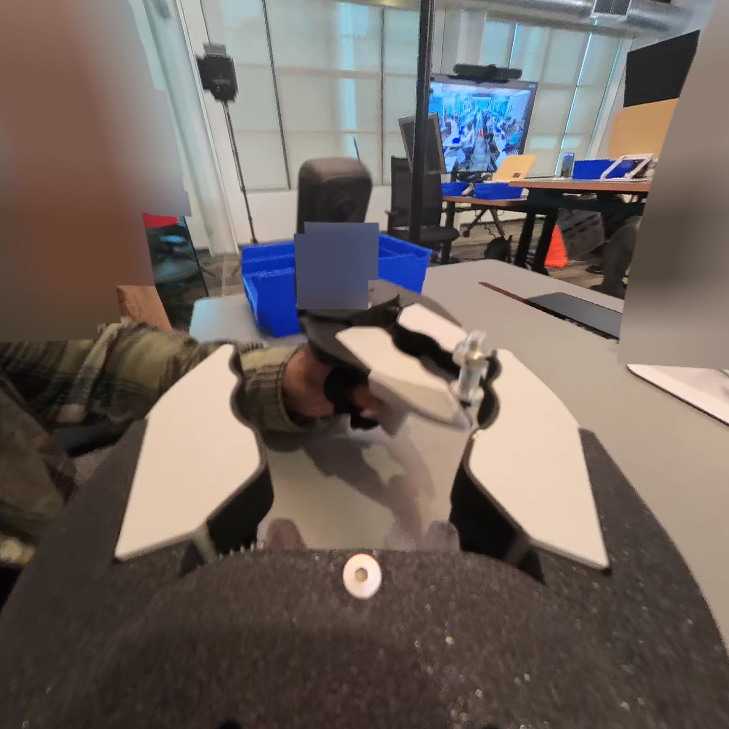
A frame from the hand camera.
How far apart, point to point, are the point at (355, 3) and the bolt @ (469, 371)? Answer: 18.8 ft
In this image, is the point at (401, 152) over 8 ft away from the camera? Answer: yes
Determine the distance from the point at (552, 363) to the point at (228, 373). Answer: 1.4 ft
